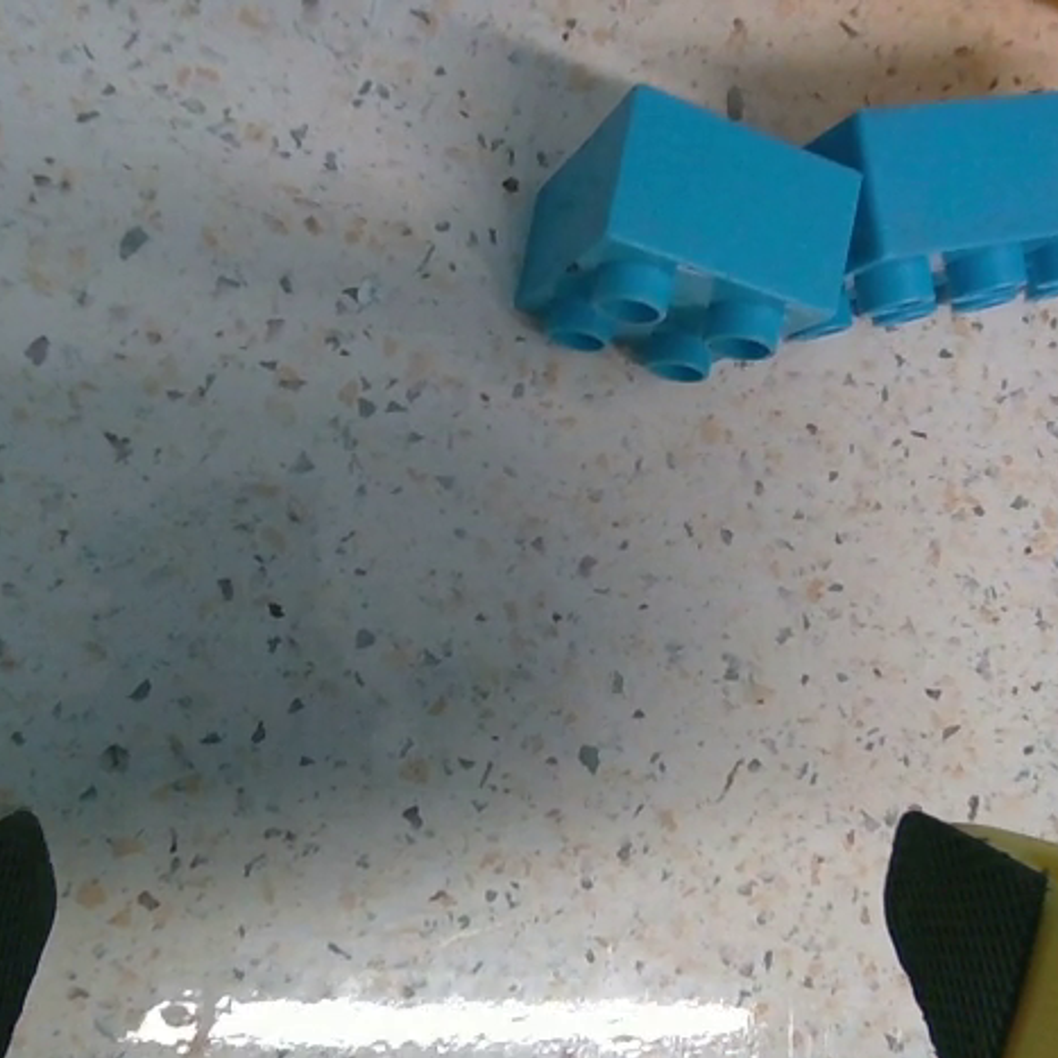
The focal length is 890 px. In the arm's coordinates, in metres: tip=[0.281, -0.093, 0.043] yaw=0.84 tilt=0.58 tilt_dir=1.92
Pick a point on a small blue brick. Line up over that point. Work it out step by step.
Small blue brick: pixel (692, 236)
Going straight down, the gripper lands at: (401, 791)
Offset right in the image ≈ 0.027 m
Offset up in the image ≈ 0.070 m
Image right, in the arm's axes = (cos(yaw), sin(yaw)) = (cos(0.84), sin(0.84)) = (0.667, 0.745)
Image up, in the arm's axes = (-sin(yaw), cos(yaw)) = (-0.745, 0.667)
Move = offset right × image right + offset up × image up = 0.027 × (0.667, 0.745) + 0.070 × (-0.745, 0.667) = (-0.034, 0.067) m
Target = tip + move = (0.281, -0.093) + (-0.034, 0.067) = (0.247, -0.026) m
Length of the move = √((-0.034)² + 0.067²) = 0.075 m
Lined up before the move (within 0.02 m)? 0.075 ≥ 0.02, so no
